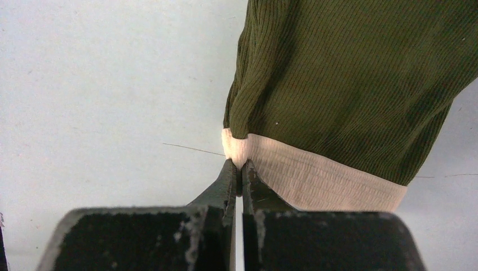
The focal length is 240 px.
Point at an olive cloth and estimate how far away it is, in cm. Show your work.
Location: (355, 70)
Endpoints: (226, 105), (450, 105)
Apparent span = 450 - 226 = 224 px
True span ≈ 12.4 cm
Distance = focal length * true span / apparent span = 240 * 12.4 / 224 = 13.3 cm
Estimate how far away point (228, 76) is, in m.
0.132
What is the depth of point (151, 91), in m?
0.131
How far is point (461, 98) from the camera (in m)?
0.152
